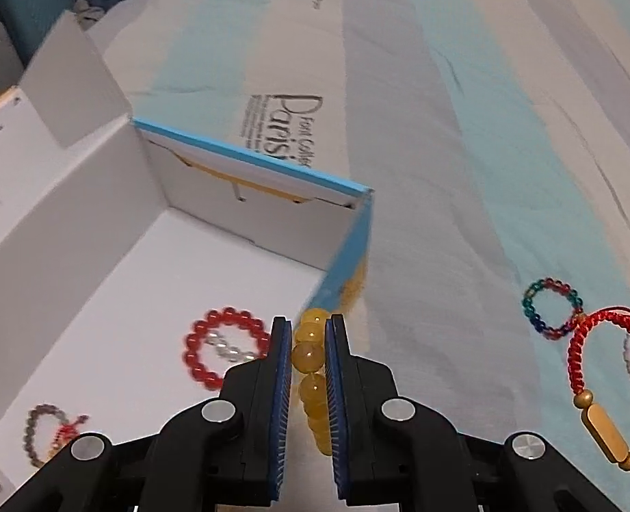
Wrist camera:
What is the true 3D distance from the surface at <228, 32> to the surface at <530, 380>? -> The surface at <530, 380> lies at a distance from the surface at <228, 32> of about 71.3 cm.
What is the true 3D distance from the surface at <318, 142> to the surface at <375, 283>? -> The surface at <375, 283> lies at a distance from the surface at <318, 142> of about 20.7 cm.
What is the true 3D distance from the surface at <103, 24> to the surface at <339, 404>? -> The surface at <339, 404> lies at a distance from the surface at <103, 24> of about 97.6 cm.
